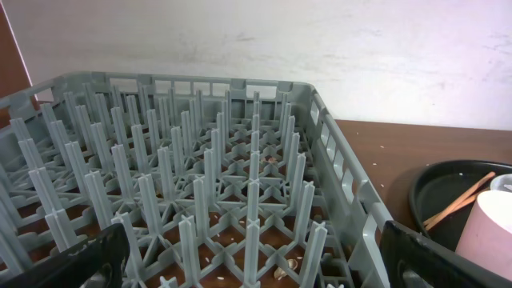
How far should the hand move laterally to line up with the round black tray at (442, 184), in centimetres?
29.8 right
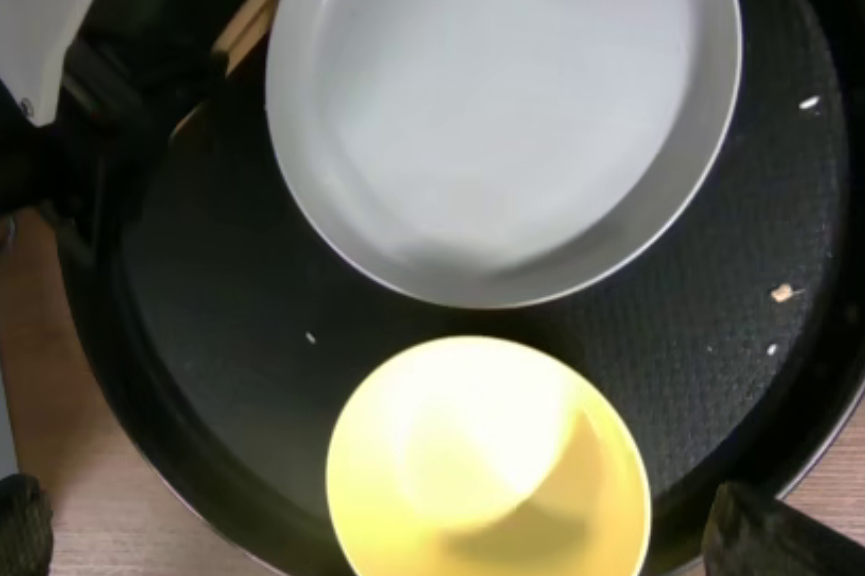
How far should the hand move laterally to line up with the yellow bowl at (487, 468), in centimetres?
4.7 right
